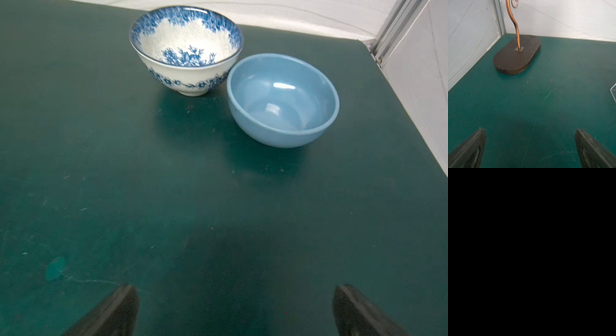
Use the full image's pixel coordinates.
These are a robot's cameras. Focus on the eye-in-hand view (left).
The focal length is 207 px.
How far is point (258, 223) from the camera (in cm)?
19.1
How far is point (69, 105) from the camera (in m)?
0.229
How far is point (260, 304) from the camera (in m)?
0.158
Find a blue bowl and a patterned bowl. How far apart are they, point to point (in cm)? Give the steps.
Blue bowl: pixel (281, 99), depth ≈ 26.5 cm
Patterned bowl: pixel (186, 48), depth ≈ 26.7 cm
Offset in the image plane ≈ 13.8 cm
Depth offset = 26.7 − 26.5 = 0.2 cm
Straight-line distance = √(offset in the image plane² + depth offset²) = √(13.8² + 0.2²) = 13.8 cm
